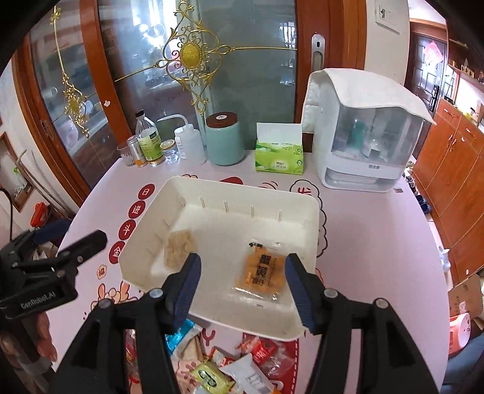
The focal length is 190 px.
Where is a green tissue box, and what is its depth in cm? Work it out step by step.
Location: (279, 157)
Opposite edges: (255, 148), (303, 149)
Apparent span = √((303 − 255)² + (149 − 148)²) = 48 px
Real span ≈ 12.4 cm
Depth = focal length × real span ÷ apparent span = 190 × 12.4 ÷ 48 = 49.1 cm
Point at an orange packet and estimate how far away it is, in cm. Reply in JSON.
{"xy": [261, 274], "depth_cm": 27.8}
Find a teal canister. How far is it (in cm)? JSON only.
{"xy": [226, 139], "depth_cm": 46.2}
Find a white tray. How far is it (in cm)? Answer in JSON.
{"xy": [212, 184], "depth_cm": 36.5}
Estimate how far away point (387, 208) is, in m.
0.39
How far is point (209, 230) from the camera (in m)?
0.39
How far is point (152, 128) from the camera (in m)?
0.49
